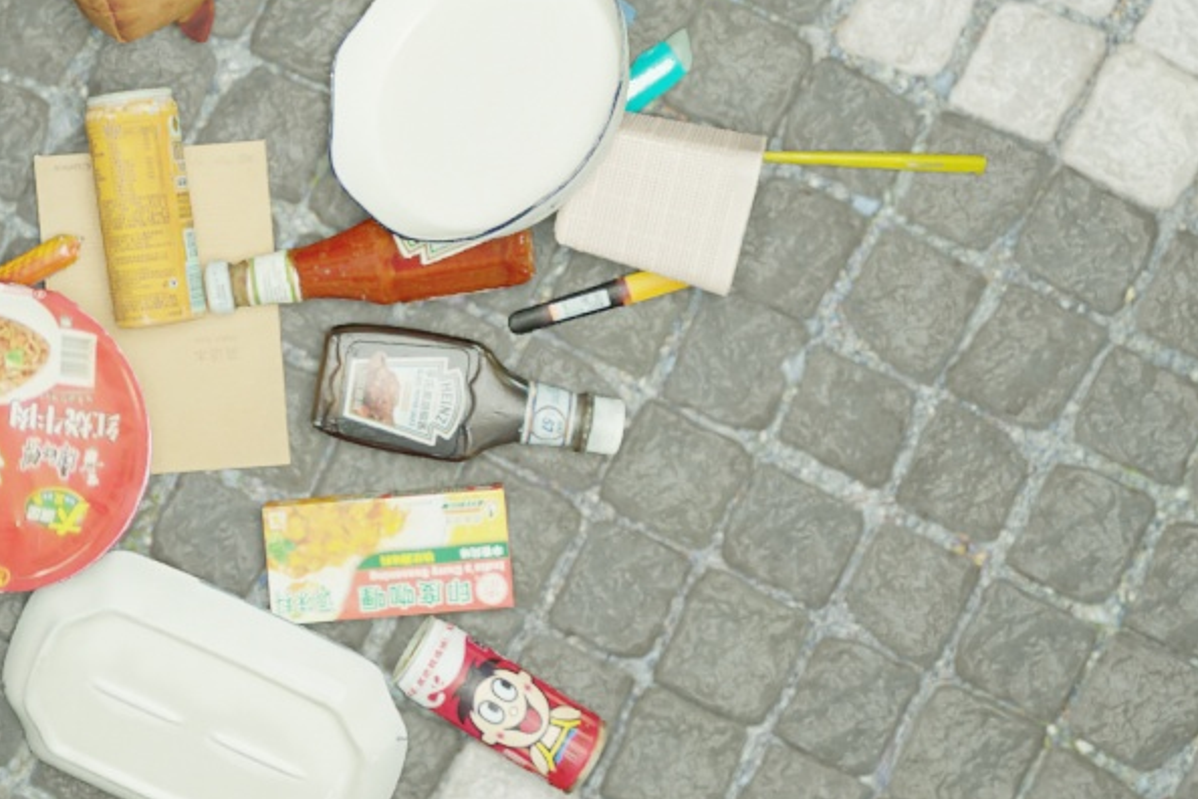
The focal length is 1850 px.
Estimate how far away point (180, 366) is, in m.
1.188
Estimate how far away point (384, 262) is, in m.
1.134
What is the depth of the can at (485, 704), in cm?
117.5
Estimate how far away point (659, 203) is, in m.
1.091
